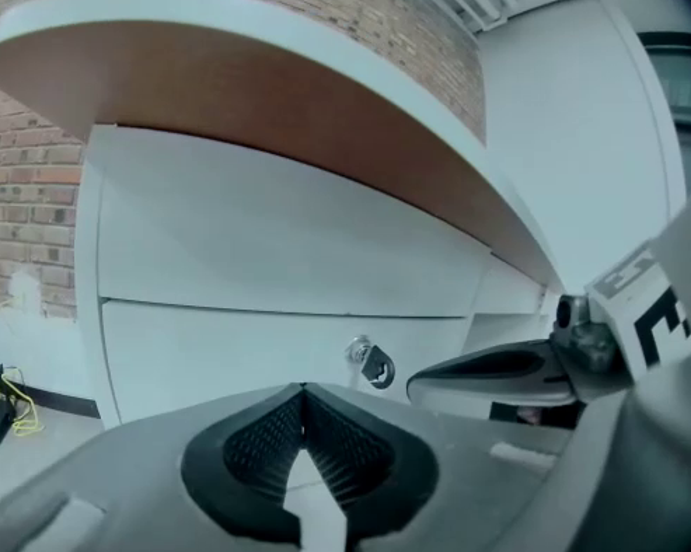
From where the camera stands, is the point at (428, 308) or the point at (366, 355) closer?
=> point at (366, 355)
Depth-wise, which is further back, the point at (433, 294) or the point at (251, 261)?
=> point at (433, 294)
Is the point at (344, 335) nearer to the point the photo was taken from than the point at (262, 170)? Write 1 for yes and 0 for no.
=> 0
